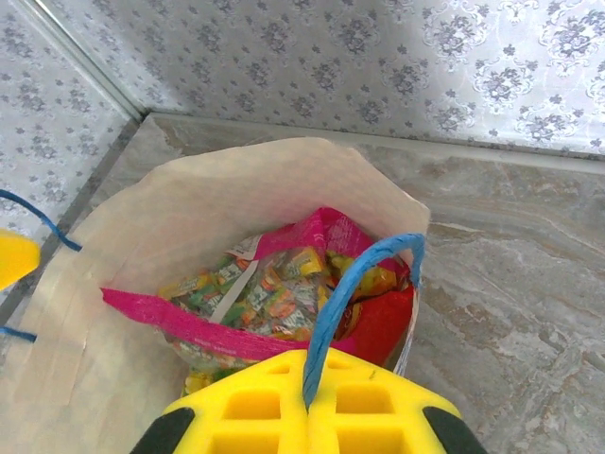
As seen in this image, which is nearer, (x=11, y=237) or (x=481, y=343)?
(x=11, y=237)

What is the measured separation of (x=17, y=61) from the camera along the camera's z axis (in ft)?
2.03

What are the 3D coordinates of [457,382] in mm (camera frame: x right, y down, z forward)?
(164, 166, 391)

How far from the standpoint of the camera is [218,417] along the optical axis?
61 mm

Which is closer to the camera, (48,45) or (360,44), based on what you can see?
(360,44)

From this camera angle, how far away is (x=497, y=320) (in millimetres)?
406

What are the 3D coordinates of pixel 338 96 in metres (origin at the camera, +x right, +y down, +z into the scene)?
(0.053, -0.196, 0.553)

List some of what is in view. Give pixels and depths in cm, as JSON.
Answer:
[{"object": "red packet", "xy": [378, 326], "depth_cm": 29.9}]

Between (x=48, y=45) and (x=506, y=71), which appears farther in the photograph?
(x=48, y=45)

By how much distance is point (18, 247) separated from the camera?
0.664 ft

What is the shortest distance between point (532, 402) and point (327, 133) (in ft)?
1.51

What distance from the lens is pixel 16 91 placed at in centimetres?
62.7

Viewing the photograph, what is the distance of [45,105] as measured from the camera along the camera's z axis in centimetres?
66.9

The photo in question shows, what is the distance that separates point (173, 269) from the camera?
355 millimetres

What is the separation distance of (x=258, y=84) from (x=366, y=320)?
1.460 feet

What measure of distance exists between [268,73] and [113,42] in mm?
306

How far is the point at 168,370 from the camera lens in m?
0.34
